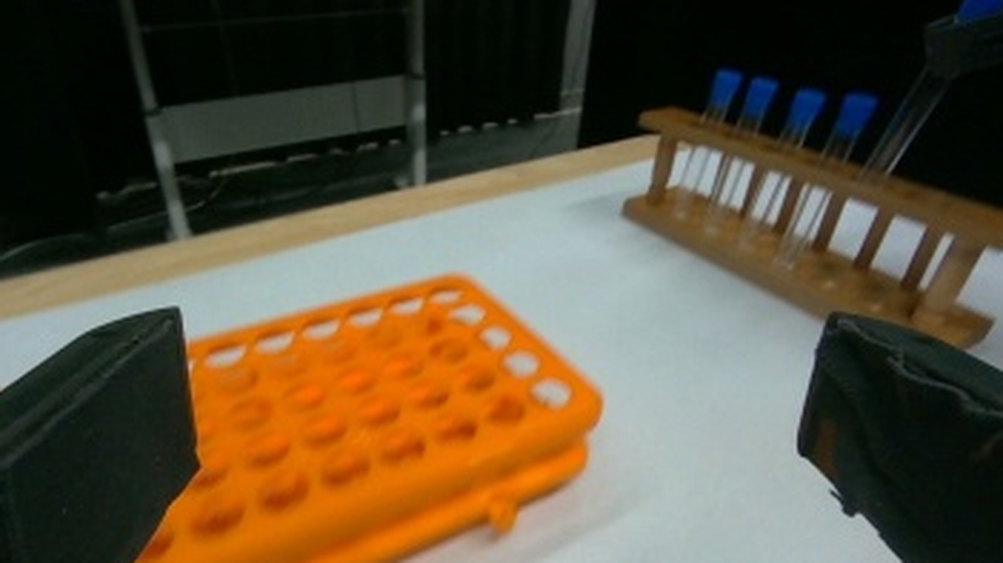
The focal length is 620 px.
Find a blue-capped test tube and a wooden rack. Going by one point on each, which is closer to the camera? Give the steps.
Blue-capped test tube: pixel (858, 104), depth ≈ 35.6 cm
Wooden rack: pixel (830, 284), depth ≈ 40.1 cm
Compare the depths: 35.6 < 40.1
Closer: blue-capped test tube
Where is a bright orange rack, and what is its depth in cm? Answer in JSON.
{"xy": [398, 415], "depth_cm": 24.7}
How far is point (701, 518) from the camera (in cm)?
26.4
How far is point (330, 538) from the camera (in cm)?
21.2
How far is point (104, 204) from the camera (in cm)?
200.7
